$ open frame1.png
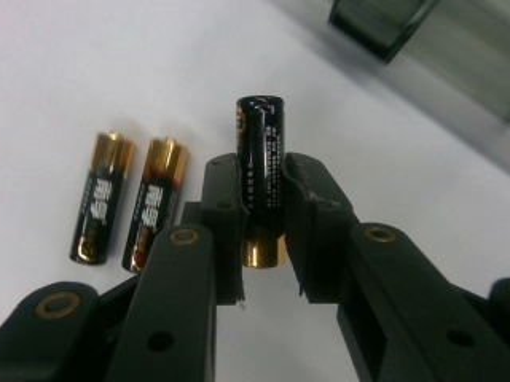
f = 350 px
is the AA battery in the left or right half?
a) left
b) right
a
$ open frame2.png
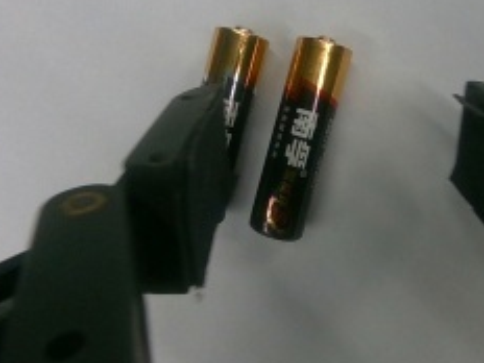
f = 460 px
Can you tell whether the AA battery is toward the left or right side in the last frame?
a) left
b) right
b
